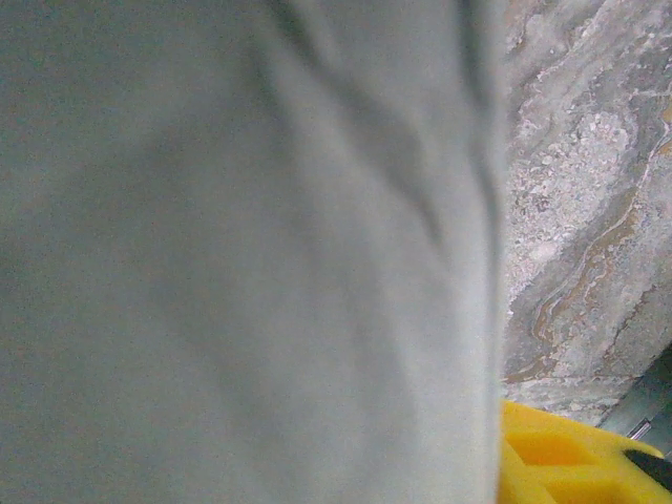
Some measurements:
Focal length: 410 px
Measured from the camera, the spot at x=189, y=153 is 14 centimeters away.
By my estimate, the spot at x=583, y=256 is 19 centimeters from the camera.
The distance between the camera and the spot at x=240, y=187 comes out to 14 centimeters.
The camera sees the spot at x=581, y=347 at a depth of 23 centimeters.
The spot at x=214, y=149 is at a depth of 14 centimeters.
